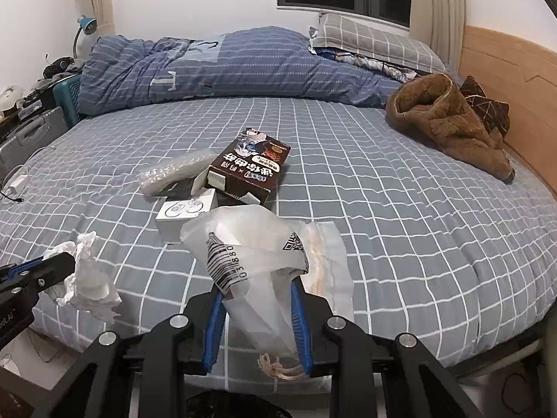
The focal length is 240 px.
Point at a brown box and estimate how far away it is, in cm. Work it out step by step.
Location: (246, 171)
Endpoints: (222, 152), (278, 179)
Span in pixels = √((278 - 222)² + (179 - 152)²) = 62 px
Actual span ≈ 9.2 cm
Distance from the camera = focal length · actual span / span in pixels = 240 · 9.2 / 62 = 35.6 cm
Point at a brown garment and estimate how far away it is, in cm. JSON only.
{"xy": [429, 108], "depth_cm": 52.2}
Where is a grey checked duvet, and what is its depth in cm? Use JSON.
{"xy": [455, 259], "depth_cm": 25.5}
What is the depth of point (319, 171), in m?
0.42
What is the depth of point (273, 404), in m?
0.36
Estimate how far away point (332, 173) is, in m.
0.42
